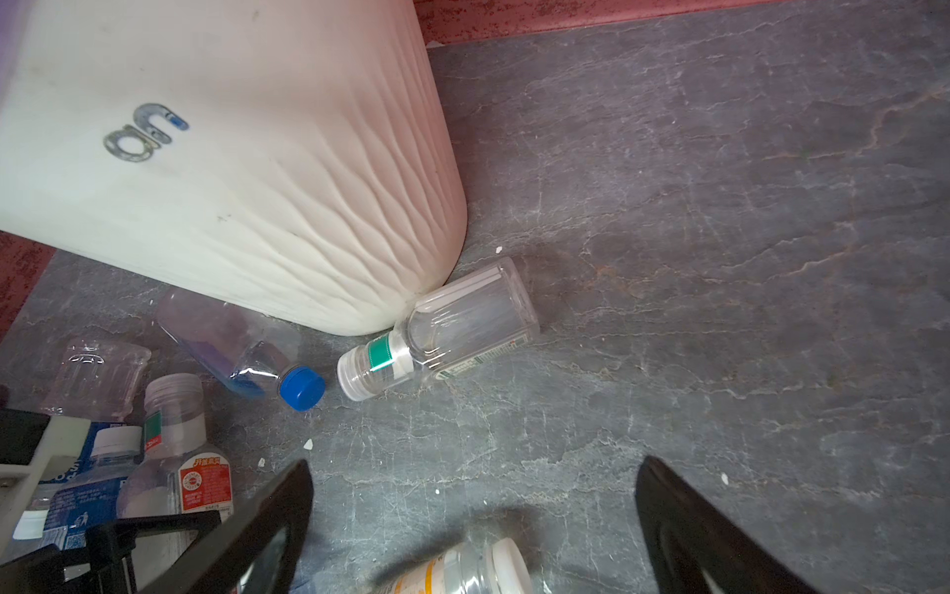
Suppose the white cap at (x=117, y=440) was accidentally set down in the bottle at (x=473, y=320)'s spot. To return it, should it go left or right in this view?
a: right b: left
b
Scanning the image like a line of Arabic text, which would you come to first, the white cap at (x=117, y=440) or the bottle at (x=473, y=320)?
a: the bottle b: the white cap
a
